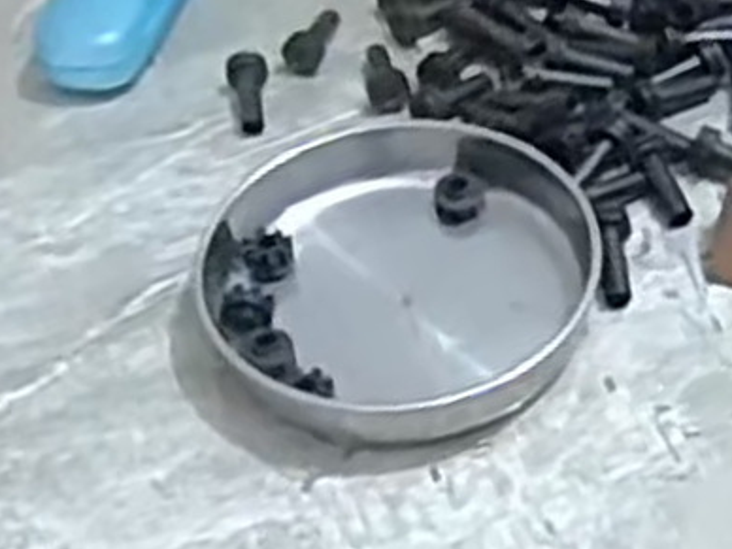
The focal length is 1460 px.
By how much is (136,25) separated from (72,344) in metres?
0.169

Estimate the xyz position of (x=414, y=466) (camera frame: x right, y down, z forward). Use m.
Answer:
(0.016, 0.063, 0.480)

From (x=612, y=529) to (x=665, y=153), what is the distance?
0.558ft

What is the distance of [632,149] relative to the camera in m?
0.563

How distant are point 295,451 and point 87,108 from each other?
0.721ft

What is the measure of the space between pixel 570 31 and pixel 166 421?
0.246m

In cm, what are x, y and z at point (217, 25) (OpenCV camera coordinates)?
(-6.8, -11.5, 67.2)

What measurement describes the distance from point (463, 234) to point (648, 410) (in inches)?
4.51

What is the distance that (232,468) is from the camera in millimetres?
488

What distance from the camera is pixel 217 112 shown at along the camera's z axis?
627 mm

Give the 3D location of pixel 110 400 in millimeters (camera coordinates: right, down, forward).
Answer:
(-89, 44, 515)

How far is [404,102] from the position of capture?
60.9 centimetres

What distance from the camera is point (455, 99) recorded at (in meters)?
0.594

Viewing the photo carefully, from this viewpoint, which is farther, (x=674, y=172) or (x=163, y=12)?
(x=163, y=12)

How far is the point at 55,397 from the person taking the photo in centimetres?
51.9

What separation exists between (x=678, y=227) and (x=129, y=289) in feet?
0.681

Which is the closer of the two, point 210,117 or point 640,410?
point 640,410

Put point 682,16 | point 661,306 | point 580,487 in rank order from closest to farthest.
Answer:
point 580,487, point 661,306, point 682,16

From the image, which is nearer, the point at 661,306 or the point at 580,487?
the point at 580,487

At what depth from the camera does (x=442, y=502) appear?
0.469 metres

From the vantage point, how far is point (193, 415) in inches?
19.88

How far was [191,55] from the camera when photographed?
660mm

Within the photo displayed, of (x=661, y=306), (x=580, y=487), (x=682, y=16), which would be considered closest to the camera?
(x=580, y=487)
